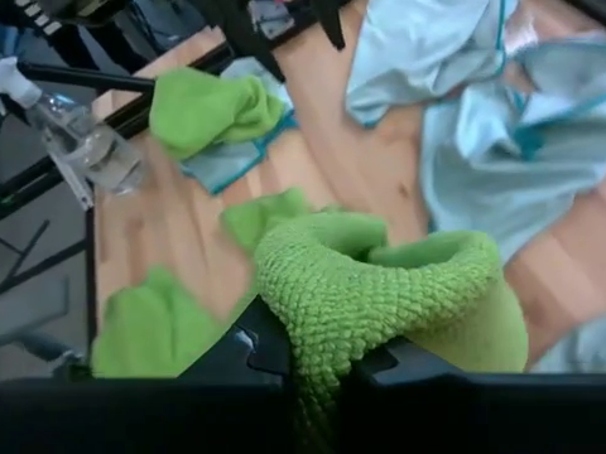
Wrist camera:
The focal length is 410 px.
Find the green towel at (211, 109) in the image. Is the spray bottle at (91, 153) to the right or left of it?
left
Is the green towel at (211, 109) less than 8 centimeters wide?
no
